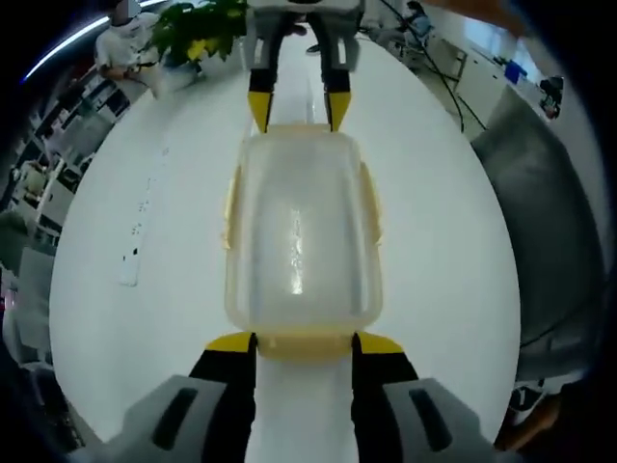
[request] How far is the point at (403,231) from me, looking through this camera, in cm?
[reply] 21.5 centimeters.
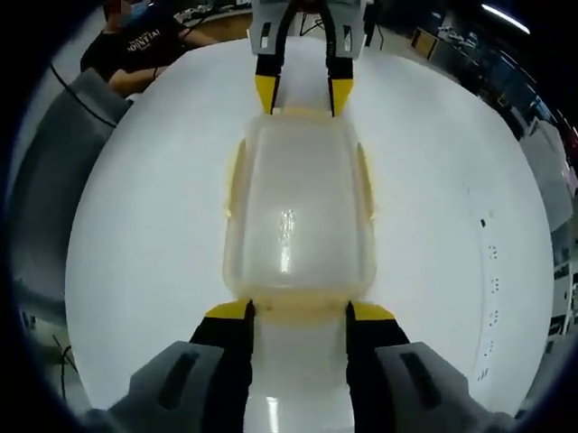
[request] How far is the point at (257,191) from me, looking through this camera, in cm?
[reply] 15.1 centimeters.
